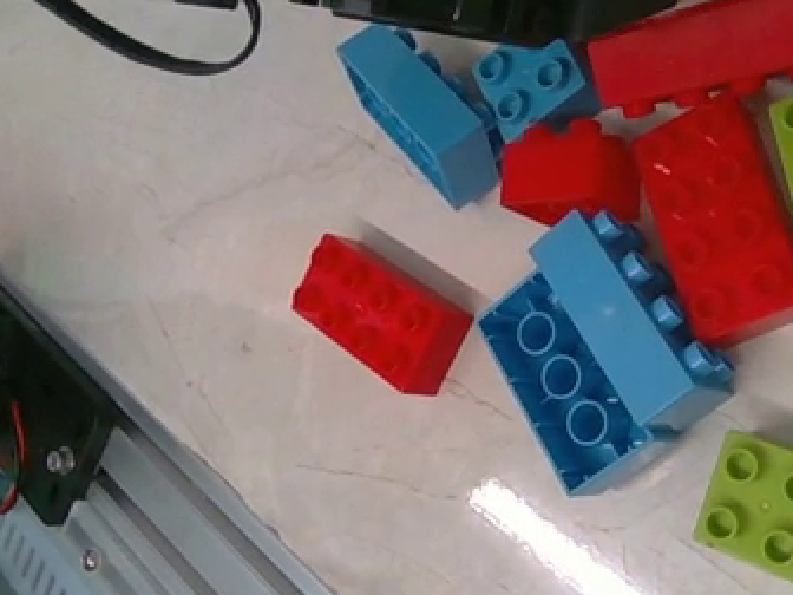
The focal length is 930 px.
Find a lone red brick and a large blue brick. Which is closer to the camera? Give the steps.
Lone red brick: at (392, 312), depth ≈ 31.6 cm
Large blue brick: at (603, 357), depth ≈ 25.4 cm
Compare the depths: 25.4 < 31.6
Answer: large blue brick
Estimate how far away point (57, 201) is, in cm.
47.3
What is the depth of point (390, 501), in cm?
33.4
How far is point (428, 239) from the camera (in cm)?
33.3
